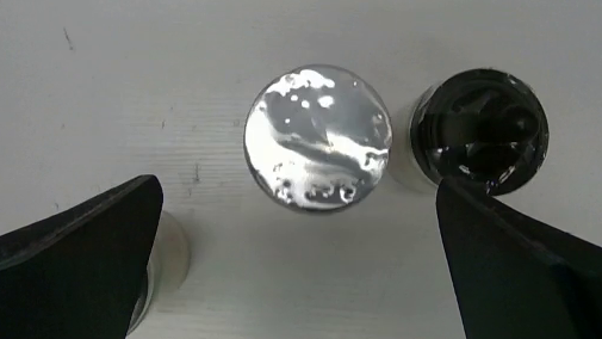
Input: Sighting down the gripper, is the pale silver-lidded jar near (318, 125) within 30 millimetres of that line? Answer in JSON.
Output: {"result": true}
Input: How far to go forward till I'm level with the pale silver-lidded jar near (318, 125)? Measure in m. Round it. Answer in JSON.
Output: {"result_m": 0.03}
